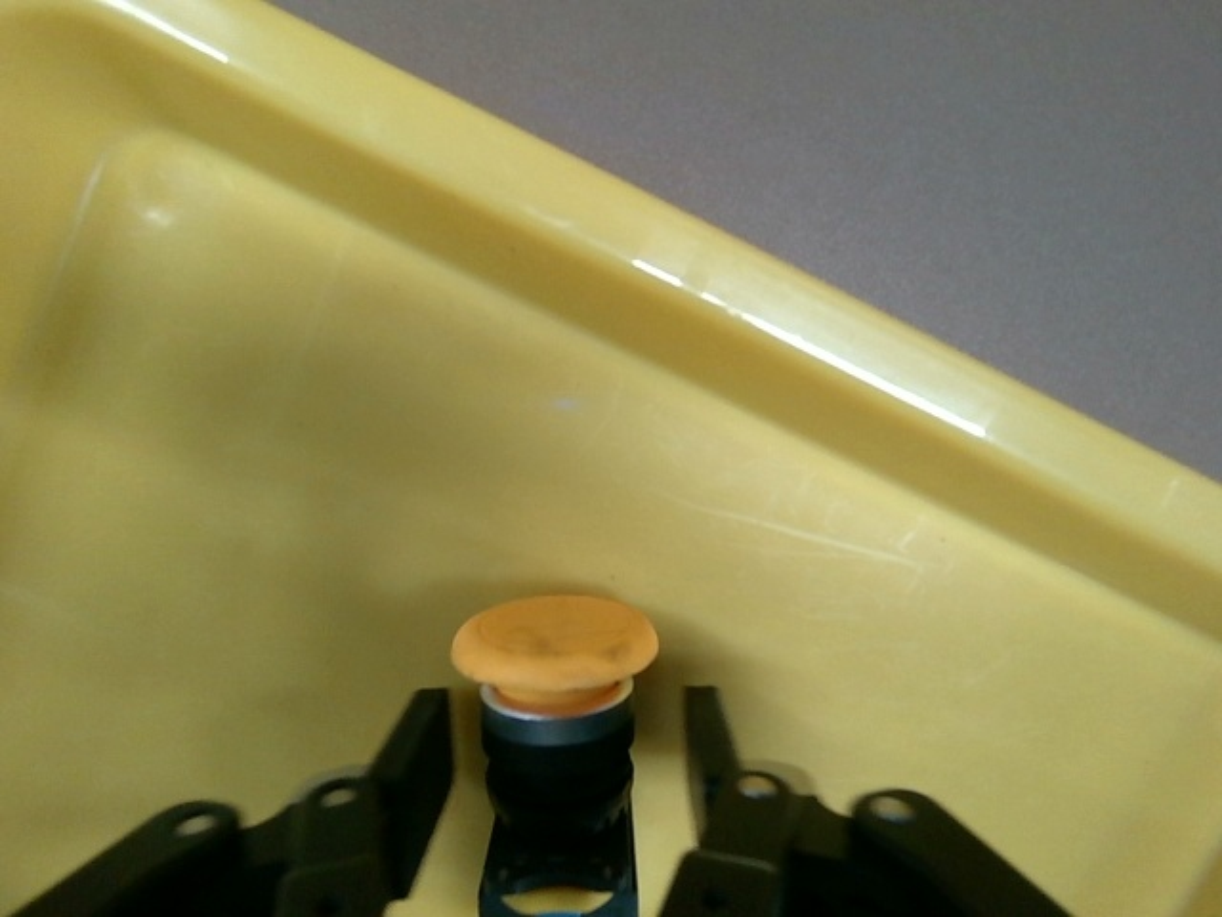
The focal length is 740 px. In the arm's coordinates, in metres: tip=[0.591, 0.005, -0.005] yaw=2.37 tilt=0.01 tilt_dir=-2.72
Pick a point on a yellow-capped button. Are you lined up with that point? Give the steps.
Yellow-capped button: pixel (556, 669)
Where the gripper would land: (566, 730)
Error right in the image ≈ 0.001 m
Error up in the image ≈ 0.028 m
Image right, in the arm's axes = (cos(yaw), sin(yaw)) = (cos(2.37), sin(2.37)) = (-0.717, 0.697)
Image up, in the arm's axes = (-sin(yaw), cos(yaw)) = (-0.697, -0.717)
Move = error right × image right + error up × image up = 0.001 × (-0.717, 0.697) + 0.028 × (-0.697, -0.717) = (-0.020, -0.019) m
Target = tip + move = (0.591, 0.005) + (-0.020, -0.019) = (0.571, -0.014) m
Length of the move = √((-0.020)² + (-0.019)²) = 0.028 m
Lined up (within 0.02 m)? 0.028 ≥ 0.02, so no
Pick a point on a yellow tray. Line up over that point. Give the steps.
Yellow tray: pixel (631, 440)
Where the gripper would land: (566, 730)
Error right in the image ≈ 0.016 m
Error up in the image ≈ 0.064 m
Image right, in the arm's axes = (cos(yaw), sin(yaw)) = (cos(2.37), sin(2.37)) = (-0.717, 0.697)
Image up, in the arm's axes = (-sin(yaw), cos(yaw)) = (-0.697, -0.717)
Move = error right × image right + error up × image up = 0.016 × (-0.717, 0.697) + 0.064 × (-0.697, -0.717) = (-0.056, -0.035) m
Target = tip + move = (0.591, 0.005) + (-0.056, -0.035) = (0.535, -0.030) m
Length of the move = √((-0.056)² + (-0.035)²) = 0.066 m
Lined up before the move (within 0.02 m)? 0.066 ≥ 0.02, so no
